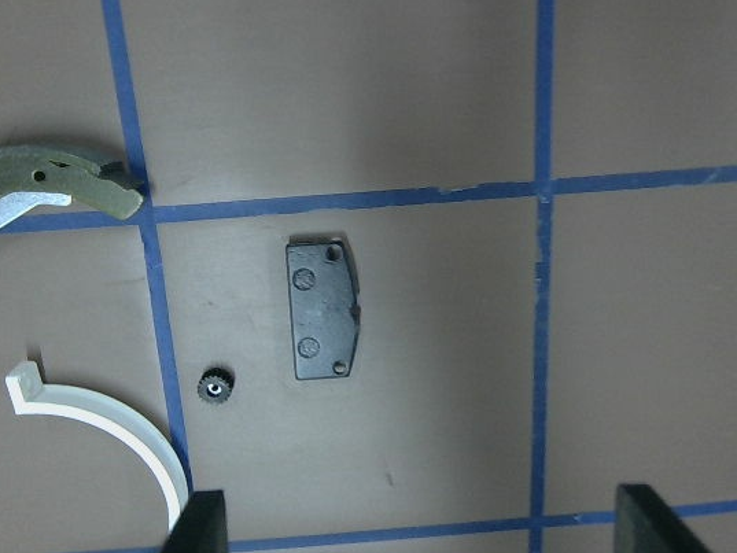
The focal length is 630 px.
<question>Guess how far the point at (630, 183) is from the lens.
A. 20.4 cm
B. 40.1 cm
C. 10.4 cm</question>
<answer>B</answer>
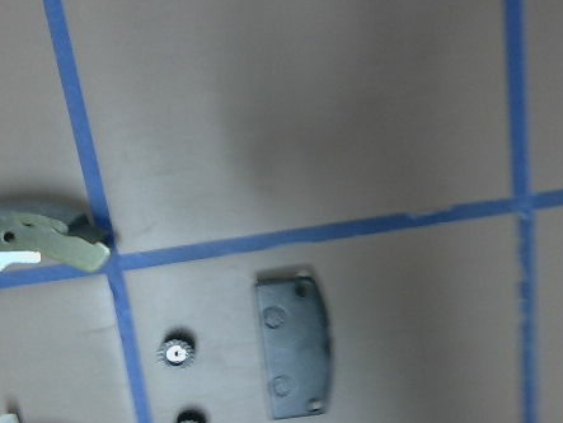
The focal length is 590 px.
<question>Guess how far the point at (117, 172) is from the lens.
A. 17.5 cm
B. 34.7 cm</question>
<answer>B</answer>
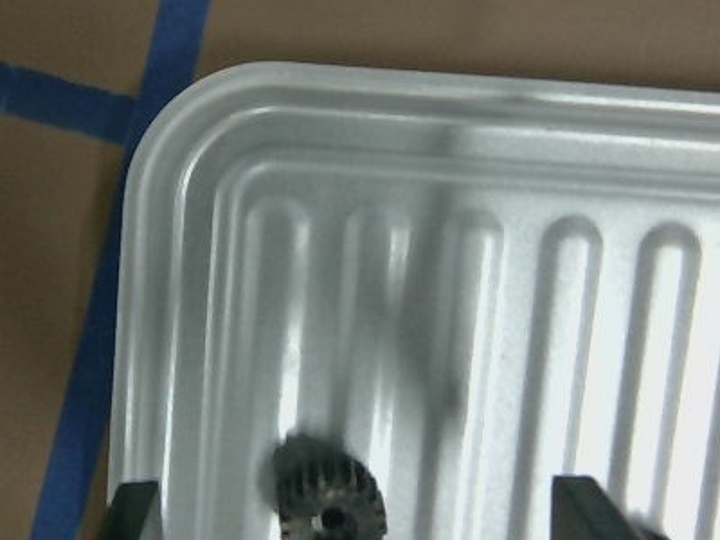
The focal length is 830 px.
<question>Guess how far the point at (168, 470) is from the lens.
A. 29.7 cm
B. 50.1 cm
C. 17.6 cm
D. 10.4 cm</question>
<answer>C</answer>
